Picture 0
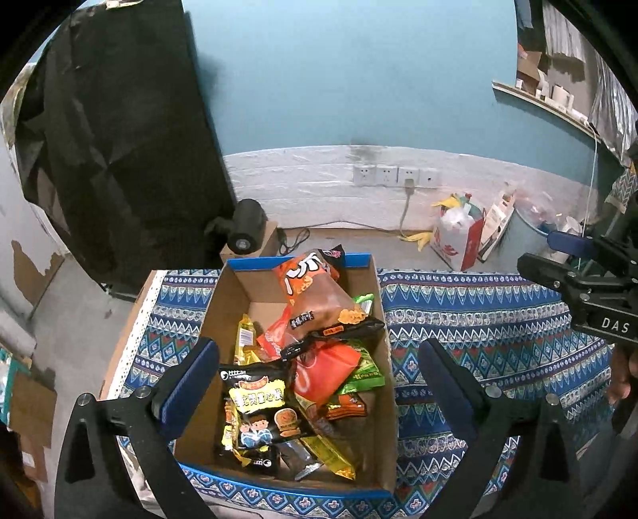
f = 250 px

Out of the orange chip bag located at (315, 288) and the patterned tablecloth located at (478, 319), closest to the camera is the orange chip bag.
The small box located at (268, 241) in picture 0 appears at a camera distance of 97 centimeters.
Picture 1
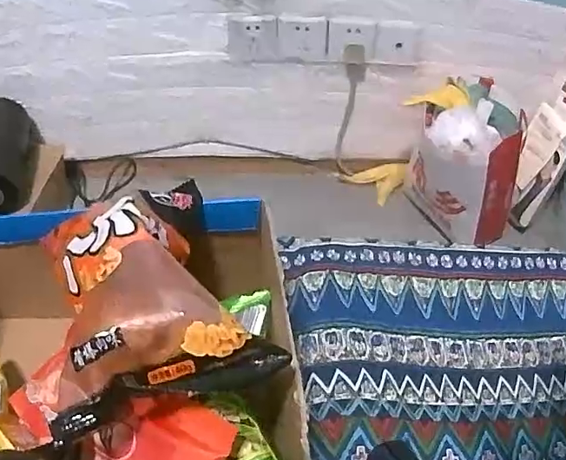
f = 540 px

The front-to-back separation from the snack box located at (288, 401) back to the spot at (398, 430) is 9 centimeters.
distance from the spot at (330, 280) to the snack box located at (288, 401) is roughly 17 centimeters
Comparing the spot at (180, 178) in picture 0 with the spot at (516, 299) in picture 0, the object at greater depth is the spot at (180, 178) in picture 0.
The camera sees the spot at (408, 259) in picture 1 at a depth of 43 centimeters.
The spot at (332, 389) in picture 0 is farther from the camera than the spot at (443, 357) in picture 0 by 16 centimeters.
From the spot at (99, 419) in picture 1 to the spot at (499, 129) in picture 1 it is 81 centimeters.
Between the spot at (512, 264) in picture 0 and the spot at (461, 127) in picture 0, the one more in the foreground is the spot at (461, 127) in picture 0.
